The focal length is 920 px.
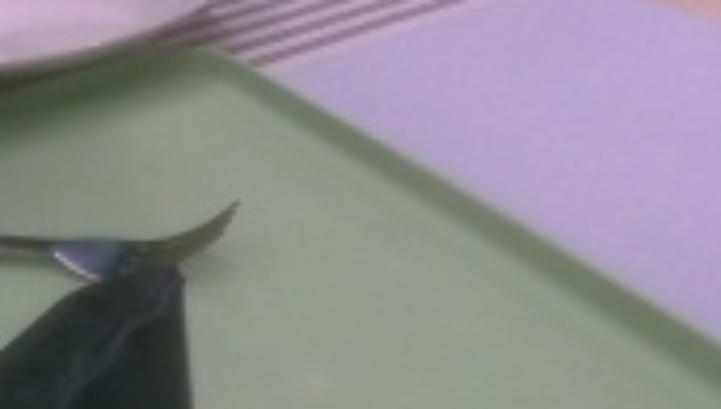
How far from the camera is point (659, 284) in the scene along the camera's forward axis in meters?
0.30

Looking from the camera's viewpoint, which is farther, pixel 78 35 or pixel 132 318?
pixel 78 35

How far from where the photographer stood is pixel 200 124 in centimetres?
40.6

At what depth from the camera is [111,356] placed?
79 mm

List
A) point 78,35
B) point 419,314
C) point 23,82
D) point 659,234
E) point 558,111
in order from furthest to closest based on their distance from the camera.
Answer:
1. point 78,35
2. point 23,82
3. point 558,111
4. point 659,234
5. point 419,314

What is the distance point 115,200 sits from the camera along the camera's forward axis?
0.36 meters

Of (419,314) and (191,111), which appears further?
(191,111)

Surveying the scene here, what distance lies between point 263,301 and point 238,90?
0.15m

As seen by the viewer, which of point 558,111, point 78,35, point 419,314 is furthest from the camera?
point 78,35

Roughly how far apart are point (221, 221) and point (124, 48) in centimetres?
18.8

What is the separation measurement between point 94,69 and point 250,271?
18.1cm

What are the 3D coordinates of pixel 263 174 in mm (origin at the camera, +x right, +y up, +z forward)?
(-37, 11, 370)

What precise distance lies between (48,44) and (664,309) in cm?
35.3

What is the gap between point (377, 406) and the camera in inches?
10.19

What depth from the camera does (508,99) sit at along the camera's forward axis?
1.375 feet

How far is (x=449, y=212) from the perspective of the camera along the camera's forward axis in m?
0.33

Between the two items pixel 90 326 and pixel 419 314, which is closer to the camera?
pixel 90 326

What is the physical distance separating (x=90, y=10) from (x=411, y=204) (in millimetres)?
263

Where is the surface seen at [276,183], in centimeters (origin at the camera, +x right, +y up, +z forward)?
(-3.2, 0.8, 36.3)

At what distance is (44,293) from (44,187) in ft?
0.23

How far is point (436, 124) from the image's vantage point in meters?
0.40

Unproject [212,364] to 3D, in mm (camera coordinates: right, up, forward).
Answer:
(-44, -48, 279)

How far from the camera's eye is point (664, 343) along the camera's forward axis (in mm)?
266
